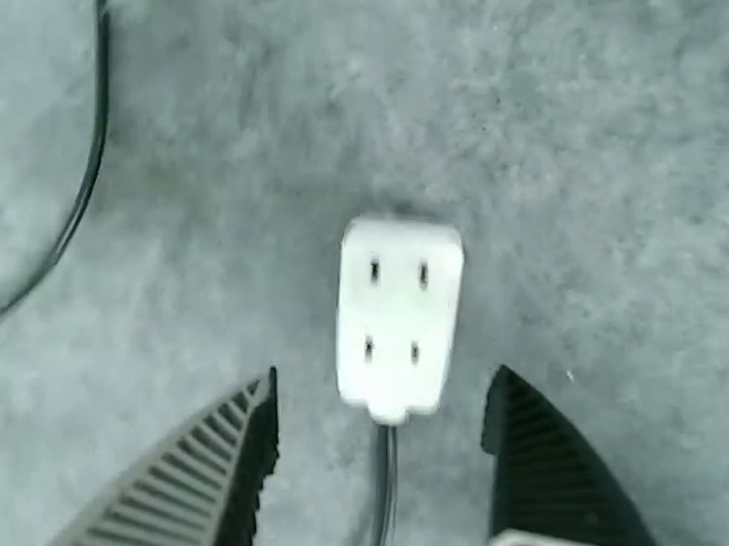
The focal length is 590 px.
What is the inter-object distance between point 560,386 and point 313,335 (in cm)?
7.7

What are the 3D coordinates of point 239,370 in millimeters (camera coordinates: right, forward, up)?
(-42, 195, -33)

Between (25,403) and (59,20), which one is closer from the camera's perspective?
(59,20)

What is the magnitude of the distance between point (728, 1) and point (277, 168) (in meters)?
0.12

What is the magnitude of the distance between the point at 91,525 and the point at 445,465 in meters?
0.13

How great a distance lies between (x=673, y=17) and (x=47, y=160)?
17.7 cm

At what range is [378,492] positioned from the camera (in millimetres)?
199

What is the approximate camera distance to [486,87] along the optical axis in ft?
0.52

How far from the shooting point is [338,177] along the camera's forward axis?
6.75 inches

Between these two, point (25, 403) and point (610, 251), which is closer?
point (610, 251)

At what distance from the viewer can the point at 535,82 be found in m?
0.16

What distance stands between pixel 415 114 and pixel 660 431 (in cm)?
12.0

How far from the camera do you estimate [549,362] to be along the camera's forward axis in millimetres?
180

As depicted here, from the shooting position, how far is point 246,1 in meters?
0.16

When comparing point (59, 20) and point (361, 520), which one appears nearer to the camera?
point (59, 20)

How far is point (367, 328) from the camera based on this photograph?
167 millimetres

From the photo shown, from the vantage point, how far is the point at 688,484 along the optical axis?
7.34 inches

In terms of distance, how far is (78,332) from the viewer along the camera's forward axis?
0.20m

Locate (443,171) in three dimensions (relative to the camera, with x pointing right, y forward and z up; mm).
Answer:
(22, 167, 28)

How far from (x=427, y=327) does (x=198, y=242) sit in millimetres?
76

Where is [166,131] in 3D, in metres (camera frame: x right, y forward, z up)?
(-0.058, 0.173, 0.041)
